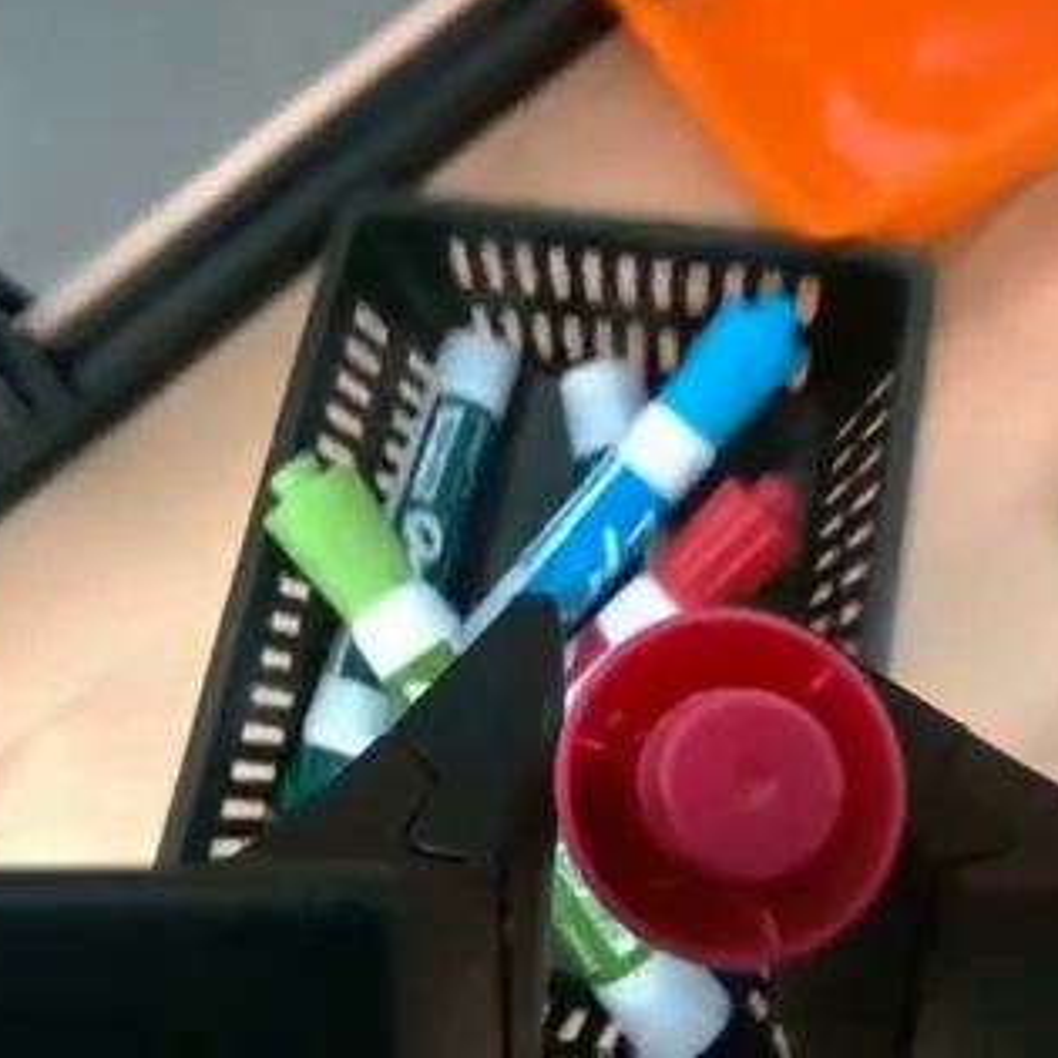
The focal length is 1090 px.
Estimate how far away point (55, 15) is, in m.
1.149
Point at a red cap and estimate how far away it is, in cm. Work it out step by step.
Location: (730, 774)
Edge pixels: (651, 629), (810, 947)
Size in the image = sqrt((810 - 651)^2 + (947 - 629)^2) = 356 px
Actual size: about 2.0 cm
Depth = focal length * actual size / size in the image = 1090 * 2.0 / 356 = 6.1 cm
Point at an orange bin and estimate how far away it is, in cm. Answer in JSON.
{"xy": [911, 11], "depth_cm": 25.8}
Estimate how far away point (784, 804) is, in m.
0.060
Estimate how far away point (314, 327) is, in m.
0.207
